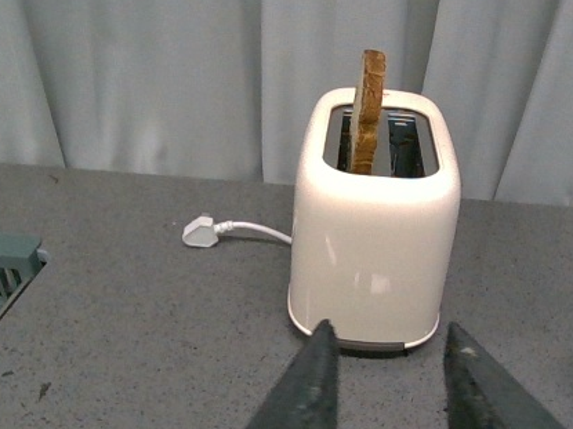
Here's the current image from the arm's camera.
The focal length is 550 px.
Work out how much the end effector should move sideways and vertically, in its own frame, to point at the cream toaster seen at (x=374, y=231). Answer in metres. Move 0.021 m to the right and 0.131 m down.
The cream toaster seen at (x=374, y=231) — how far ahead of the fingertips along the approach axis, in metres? Still 0.274 m.
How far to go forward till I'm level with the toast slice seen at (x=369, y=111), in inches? About 12.0 in, forward only.
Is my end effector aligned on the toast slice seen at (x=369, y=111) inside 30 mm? Nope.
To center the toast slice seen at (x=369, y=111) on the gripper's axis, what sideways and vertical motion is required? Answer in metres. In the gripper frame, pointing the fingers straight at the toast slice seen at (x=369, y=111) calls for a shift of 0.017 m to the right and 0.051 m down.
